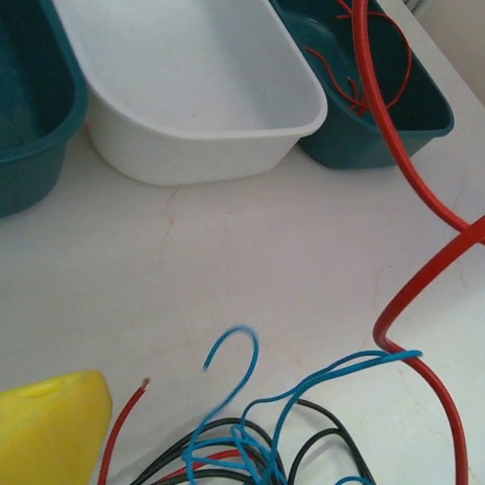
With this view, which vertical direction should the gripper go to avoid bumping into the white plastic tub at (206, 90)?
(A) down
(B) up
A

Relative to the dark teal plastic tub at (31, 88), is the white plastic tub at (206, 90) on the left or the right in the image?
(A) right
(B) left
A

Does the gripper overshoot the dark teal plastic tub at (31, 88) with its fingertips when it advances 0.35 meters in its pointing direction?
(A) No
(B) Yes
B

